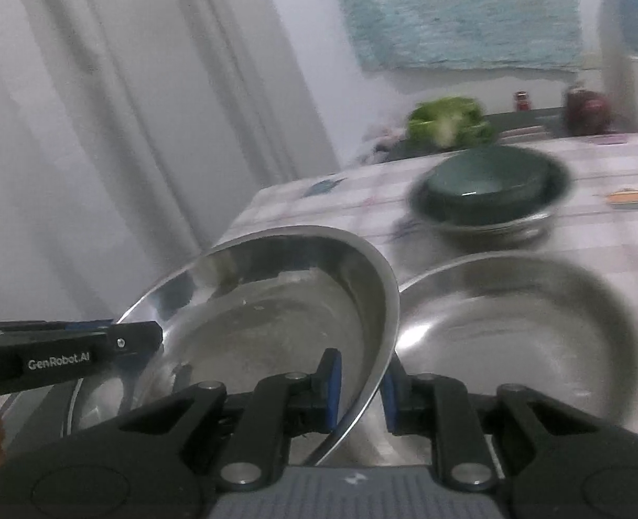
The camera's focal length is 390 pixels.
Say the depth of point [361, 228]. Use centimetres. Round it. 46
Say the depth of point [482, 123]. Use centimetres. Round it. 66
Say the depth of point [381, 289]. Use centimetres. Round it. 15
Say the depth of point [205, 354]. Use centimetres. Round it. 20
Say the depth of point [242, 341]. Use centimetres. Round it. 20
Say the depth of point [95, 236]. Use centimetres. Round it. 117
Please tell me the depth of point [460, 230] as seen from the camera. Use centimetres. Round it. 30
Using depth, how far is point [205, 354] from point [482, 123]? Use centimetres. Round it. 66
